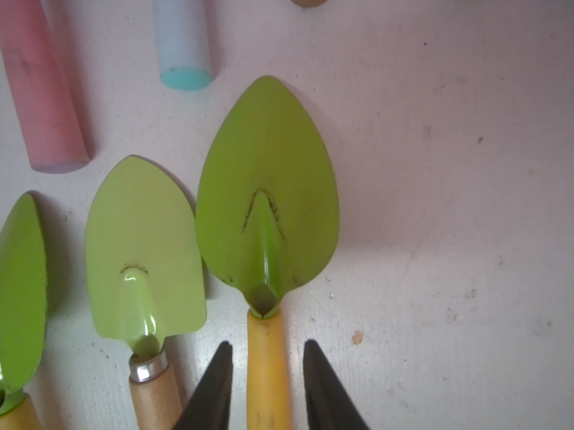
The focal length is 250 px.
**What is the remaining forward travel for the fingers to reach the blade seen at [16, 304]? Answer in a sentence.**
The fingertips would come level with the blade seen at [16, 304] after a forward move of 36 mm.

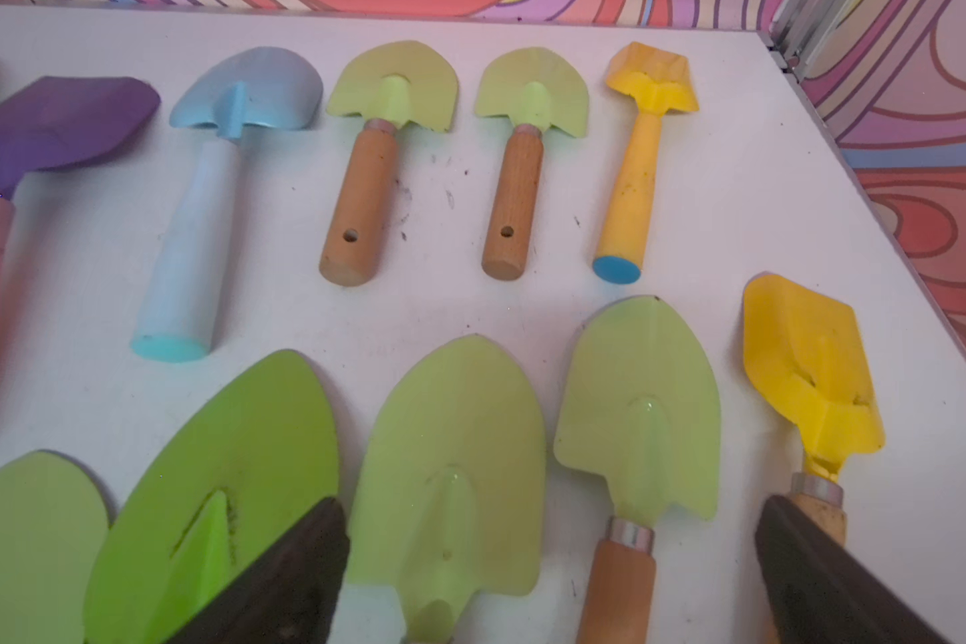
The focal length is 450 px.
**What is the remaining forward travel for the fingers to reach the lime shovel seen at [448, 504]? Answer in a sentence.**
The fingertips would come level with the lime shovel seen at [448, 504] after a forward move of 52 mm.

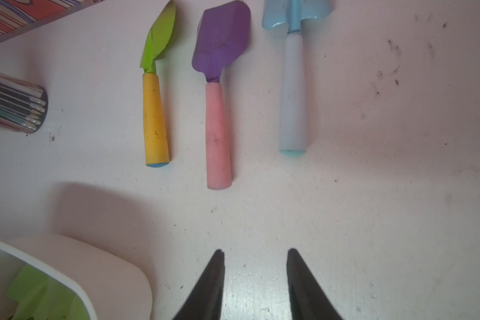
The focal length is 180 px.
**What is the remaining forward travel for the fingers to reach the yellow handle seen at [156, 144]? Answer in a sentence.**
The fingertips would come level with the yellow handle seen at [156, 144] after a forward move of 128 mm.

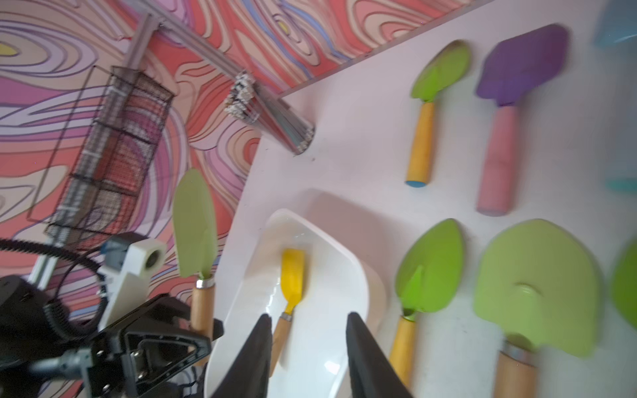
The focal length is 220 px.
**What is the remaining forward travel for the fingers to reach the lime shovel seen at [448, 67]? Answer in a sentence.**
The fingertips would come level with the lime shovel seen at [448, 67] after a forward move of 275 mm.

